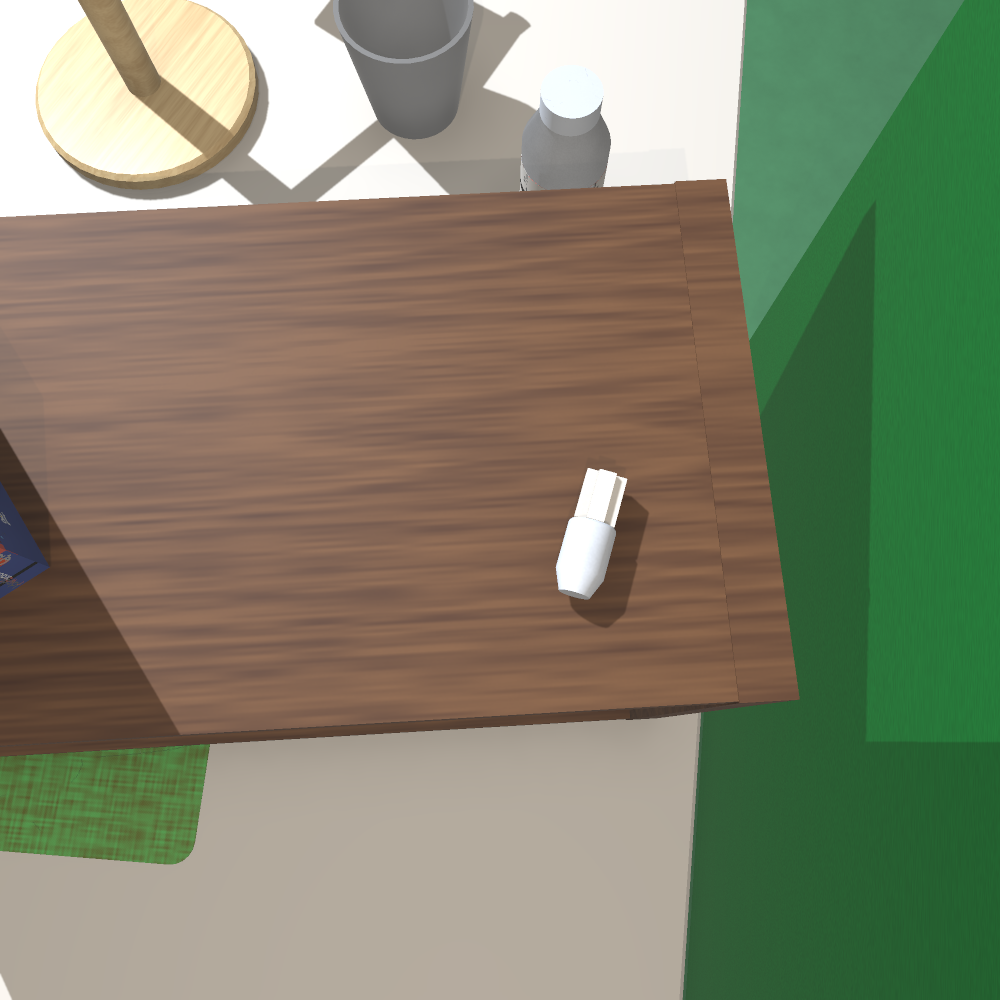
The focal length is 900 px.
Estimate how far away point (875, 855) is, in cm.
65.0
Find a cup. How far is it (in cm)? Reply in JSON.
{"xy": [412, 83], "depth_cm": 49.8}
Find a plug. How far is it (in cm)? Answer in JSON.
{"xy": [590, 534], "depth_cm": 24.7}
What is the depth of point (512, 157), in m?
0.554
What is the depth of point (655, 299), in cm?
27.9
